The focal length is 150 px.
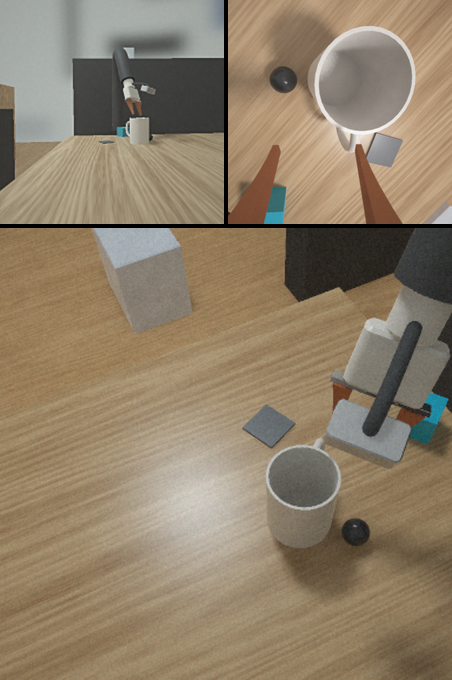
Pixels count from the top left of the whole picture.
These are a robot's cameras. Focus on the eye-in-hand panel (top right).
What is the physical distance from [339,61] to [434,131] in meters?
0.213

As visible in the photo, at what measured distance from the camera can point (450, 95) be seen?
276mm

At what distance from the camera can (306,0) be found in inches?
7.28

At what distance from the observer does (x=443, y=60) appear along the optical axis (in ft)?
0.840

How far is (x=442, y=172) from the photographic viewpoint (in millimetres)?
317

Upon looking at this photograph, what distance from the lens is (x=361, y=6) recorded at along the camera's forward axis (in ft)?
0.669

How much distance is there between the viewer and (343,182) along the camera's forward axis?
26.5 cm

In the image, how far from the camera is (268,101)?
0.659ft

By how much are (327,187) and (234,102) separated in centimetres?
20.0

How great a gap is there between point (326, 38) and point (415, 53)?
13.8 centimetres

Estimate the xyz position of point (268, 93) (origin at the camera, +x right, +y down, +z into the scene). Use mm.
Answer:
(-99, -25, 199)

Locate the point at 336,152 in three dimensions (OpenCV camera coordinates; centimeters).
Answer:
(-0.8, 6.6, 24.7)

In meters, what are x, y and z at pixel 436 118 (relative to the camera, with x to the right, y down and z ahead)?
(0.166, 0.011, 0.281)

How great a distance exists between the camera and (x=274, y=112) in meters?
0.207

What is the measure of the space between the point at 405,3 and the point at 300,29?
0.495ft

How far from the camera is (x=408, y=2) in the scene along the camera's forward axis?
0.219m

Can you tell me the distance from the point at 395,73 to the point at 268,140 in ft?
0.620
